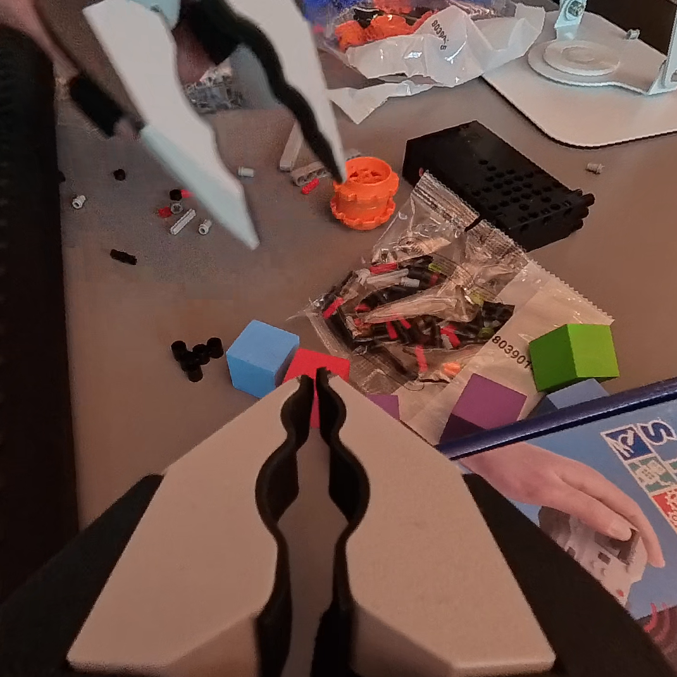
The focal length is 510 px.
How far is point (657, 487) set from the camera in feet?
0.510

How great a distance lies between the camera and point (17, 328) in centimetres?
24.2

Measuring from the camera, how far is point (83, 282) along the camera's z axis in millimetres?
298

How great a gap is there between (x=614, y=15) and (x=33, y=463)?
66.2cm

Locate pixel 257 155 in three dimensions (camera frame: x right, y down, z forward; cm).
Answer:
(-6.1, -12.7, 39.7)

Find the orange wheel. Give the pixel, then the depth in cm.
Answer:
[363, 194], 32.0 cm

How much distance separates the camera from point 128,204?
0.350 metres

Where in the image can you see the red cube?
(314,362)

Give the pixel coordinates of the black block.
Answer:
(495, 188)

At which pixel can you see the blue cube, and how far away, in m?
[258,355], 0.231 m

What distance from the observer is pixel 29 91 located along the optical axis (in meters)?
0.405

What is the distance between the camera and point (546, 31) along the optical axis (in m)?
0.550

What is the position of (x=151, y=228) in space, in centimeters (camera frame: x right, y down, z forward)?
(-12.0, -6.5, 33.4)

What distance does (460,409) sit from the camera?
213 millimetres

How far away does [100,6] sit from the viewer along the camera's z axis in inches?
8.18

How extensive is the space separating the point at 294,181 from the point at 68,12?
6.97 inches
